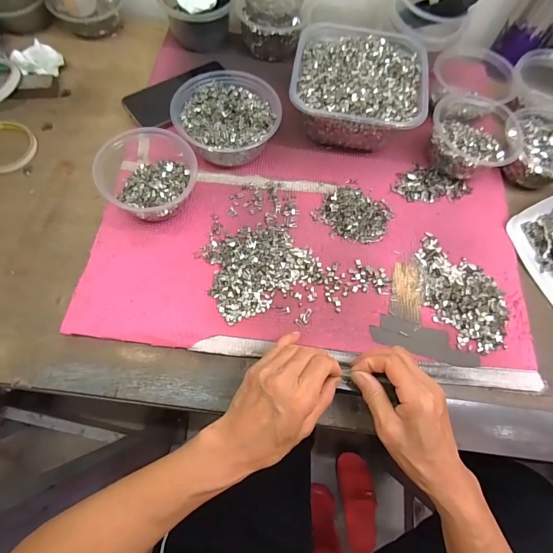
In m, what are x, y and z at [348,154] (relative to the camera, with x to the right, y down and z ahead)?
(0.102, -0.173, 0.495)

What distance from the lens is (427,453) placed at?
288 mm

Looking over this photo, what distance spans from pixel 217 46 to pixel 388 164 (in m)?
0.347

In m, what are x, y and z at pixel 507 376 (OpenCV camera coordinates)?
(0.251, 0.109, 0.381)

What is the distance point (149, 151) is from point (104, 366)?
28.5cm

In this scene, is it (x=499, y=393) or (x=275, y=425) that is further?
(x=499, y=393)

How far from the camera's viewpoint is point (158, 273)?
0.413 meters

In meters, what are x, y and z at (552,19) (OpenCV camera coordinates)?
(0.393, -0.367, 0.498)

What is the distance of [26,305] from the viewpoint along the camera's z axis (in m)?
0.397

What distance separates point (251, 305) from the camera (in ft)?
1.309

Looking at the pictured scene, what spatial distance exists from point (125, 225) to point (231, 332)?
0.626 feet

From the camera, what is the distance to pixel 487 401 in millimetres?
383

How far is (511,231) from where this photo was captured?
1.502 ft

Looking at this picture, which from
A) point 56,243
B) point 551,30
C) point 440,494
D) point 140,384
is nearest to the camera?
point 440,494

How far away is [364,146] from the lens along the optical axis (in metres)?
0.479

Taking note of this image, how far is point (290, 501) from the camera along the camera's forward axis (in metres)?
0.500

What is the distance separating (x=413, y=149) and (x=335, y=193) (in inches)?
5.86

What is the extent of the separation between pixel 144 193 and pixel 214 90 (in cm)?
17.5

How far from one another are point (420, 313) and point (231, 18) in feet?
1.722

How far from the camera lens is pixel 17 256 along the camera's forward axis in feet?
1.370

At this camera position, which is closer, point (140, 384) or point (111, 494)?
point (111, 494)

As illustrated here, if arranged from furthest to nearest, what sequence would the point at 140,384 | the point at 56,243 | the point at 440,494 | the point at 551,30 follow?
1. the point at 551,30
2. the point at 56,243
3. the point at 140,384
4. the point at 440,494

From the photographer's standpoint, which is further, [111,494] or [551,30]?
[551,30]
